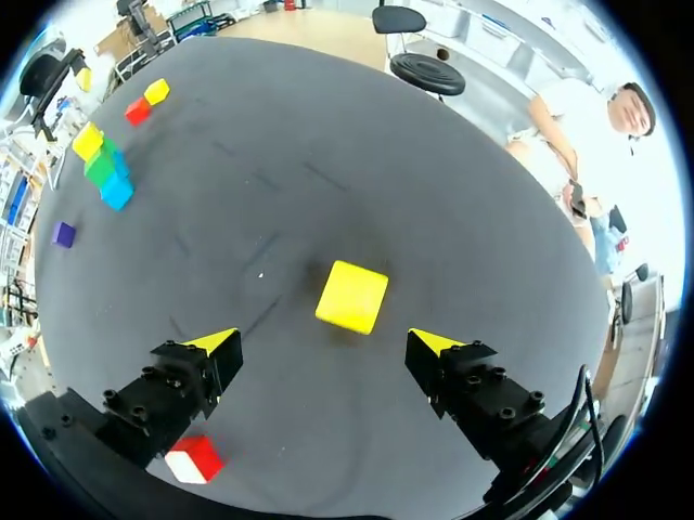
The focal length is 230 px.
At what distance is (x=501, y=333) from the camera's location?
13.1 cm

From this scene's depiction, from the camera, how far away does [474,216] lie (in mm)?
159

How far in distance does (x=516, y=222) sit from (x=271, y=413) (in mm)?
250

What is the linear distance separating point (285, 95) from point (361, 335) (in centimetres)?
24.3

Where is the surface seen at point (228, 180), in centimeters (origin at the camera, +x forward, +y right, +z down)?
(17.1, -8.6, -5.9)

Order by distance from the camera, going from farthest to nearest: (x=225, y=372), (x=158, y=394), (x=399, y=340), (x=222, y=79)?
(x=222, y=79) → (x=399, y=340) → (x=225, y=372) → (x=158, y=394)

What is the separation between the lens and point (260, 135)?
18.5 cm

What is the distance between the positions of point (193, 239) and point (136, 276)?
72 millimetres

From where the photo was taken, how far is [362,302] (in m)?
0.11

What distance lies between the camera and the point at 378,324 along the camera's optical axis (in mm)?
136

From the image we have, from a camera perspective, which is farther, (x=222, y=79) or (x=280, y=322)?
(x=222, y=79)

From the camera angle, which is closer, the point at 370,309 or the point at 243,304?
the point at 370,309

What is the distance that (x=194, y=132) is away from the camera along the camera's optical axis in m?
0.19

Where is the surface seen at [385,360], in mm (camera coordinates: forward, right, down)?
(129, 34, 68)

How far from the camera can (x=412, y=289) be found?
0.468 feet

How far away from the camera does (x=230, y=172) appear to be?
0.568 ft

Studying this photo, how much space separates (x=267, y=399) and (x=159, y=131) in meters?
0.32

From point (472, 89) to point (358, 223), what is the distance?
5.503 ft

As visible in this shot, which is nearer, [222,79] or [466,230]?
[466,230]

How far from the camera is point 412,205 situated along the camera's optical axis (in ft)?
0.53

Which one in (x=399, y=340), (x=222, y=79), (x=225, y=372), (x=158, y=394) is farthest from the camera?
(x=222, y=79)

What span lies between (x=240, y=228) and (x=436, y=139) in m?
0.19

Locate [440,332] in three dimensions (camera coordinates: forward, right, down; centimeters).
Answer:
(13.4, 7.3, 5.4)
